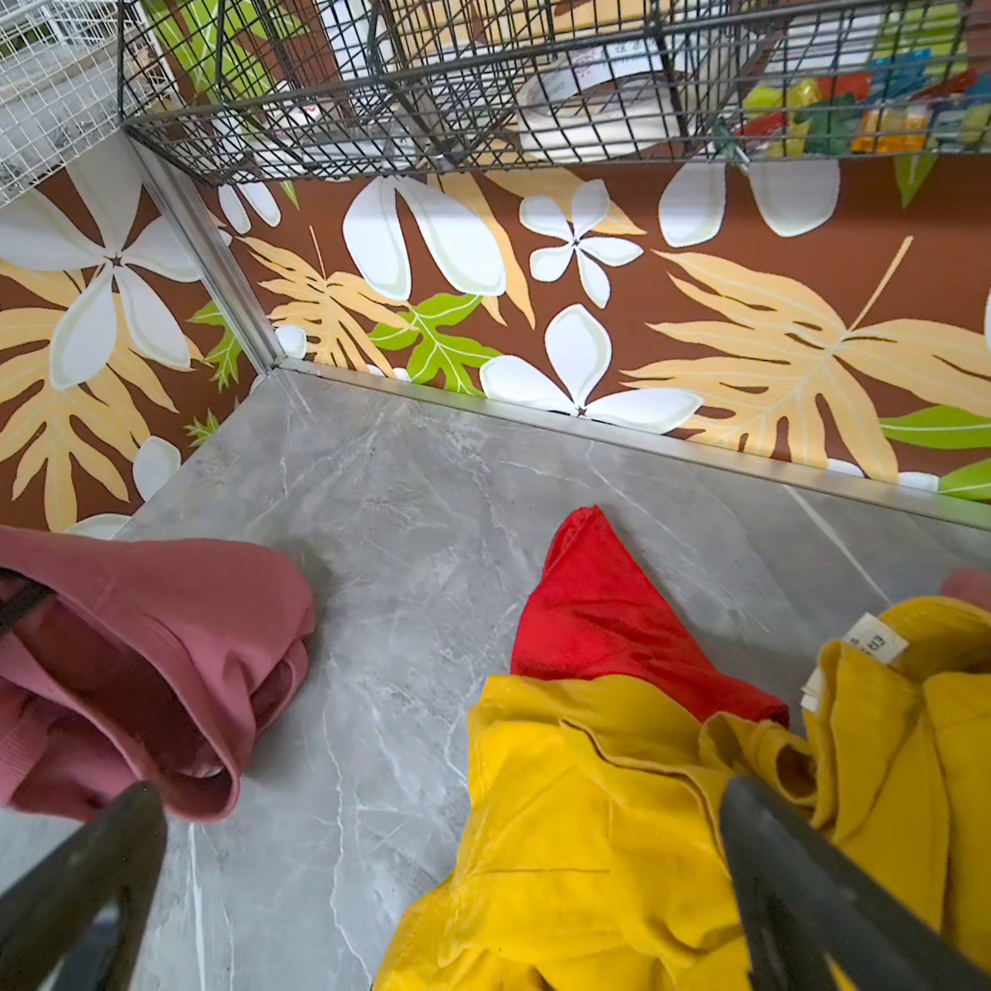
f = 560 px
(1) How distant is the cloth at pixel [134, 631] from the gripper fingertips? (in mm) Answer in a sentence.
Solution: The gap between the jaw tips and the cloth at pixel [134, 631] is about 291mm.
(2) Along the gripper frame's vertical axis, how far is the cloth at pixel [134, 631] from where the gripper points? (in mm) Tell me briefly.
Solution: It's 126mm down in the gripper's frame.
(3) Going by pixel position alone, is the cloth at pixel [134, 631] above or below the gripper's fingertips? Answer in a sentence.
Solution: In the image, the cloth at pixel [134, 631] is above the gripper's fingertips.
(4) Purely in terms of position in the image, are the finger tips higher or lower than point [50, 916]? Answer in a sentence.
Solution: In the image, the finger tips appear higher than point [50, 916].
